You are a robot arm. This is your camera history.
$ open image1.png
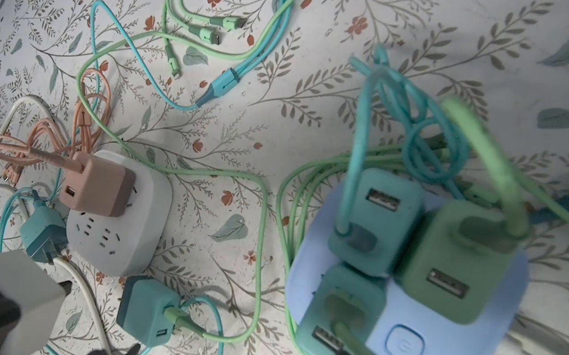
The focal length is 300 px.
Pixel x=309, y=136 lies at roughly 0.231 meters from the camera.
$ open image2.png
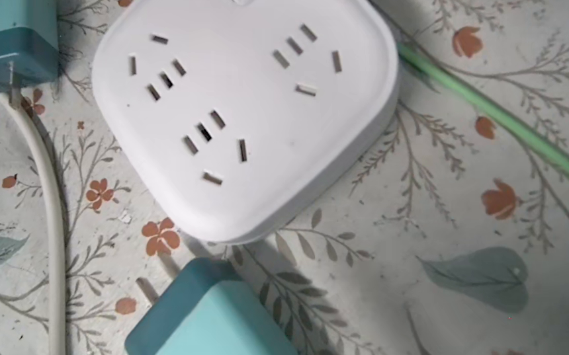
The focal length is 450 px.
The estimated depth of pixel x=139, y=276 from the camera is 0.185 meters.
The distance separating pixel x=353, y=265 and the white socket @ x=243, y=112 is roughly 0.066 meters.
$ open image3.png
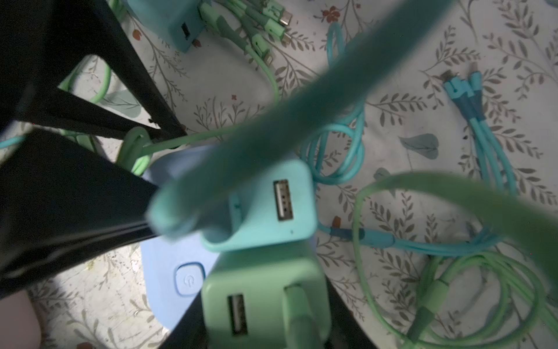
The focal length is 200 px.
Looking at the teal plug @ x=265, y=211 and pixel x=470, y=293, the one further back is pixel x=470, y=293.
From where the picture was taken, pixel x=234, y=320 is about 0.062 meters away.
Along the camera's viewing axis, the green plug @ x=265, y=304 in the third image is 0.061 meters out.
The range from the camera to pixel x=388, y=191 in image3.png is 0.147 meters.
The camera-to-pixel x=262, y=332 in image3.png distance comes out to 0.061 meters.
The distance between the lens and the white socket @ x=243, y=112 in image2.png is 0.150 meters.
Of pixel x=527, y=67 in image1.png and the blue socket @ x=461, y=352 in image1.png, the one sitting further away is pixel x=527, y=67 in image1.png.
